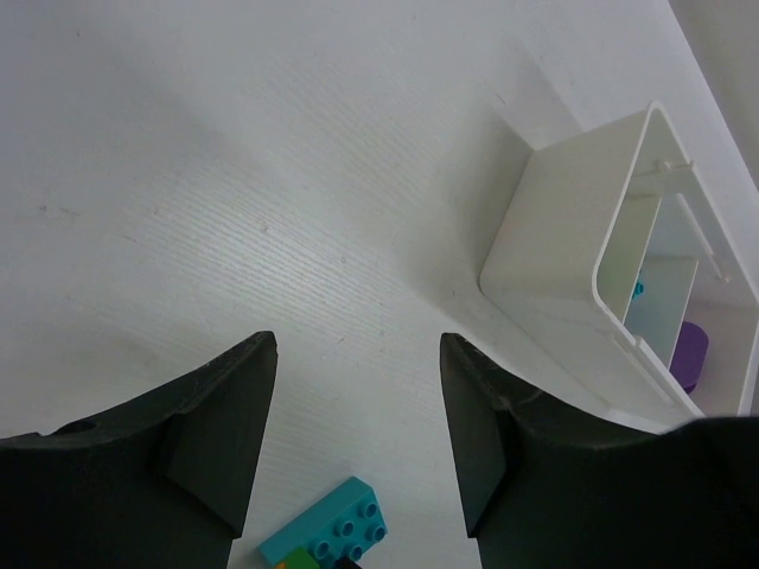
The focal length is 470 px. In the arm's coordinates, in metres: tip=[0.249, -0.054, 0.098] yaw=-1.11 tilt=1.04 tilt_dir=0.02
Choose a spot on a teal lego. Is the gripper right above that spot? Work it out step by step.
Teal lego: pixel (344, 524)
Spot straight below the gripper: (253, 324)
Gap right in the picture ~ 0.042 m
Gap up in the picture ~ -0.105 m
Picture right, in the arm's axes = (cos(yaw), sin(yaw)) = (cos(-1.11), sin(-1.11)) = (0.445, -0.896)
Picture up, in the arm's axes = (-sin(yaw), cos(yaw)) = (0.896, 0.445)
Move = gap right * picture right + gap up * picture up = 0.042 * (0.445, -0.896) + (-0.105) * (0.896, 0.445) = (-0.075, -0.084) m
New position = tip + move = (0.249, -0.054) + (-0.075, -0.084) = (0.174, -0.138) m
Length of the move = sqrt((-0.075)**2 + (-0.084)**2) = 0.113 m
Lined up (within 0.02 m)? 0.113 >= 0.02, so no
